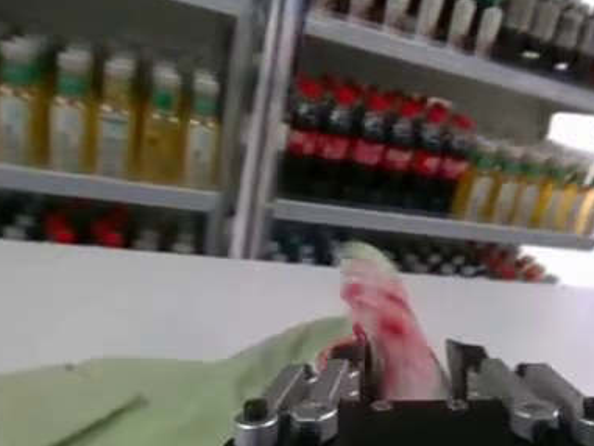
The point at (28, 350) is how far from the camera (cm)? About 35.7 centimetres
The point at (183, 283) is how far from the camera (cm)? About 48.1 centimetres
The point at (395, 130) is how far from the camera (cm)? About 106.0 centimetres
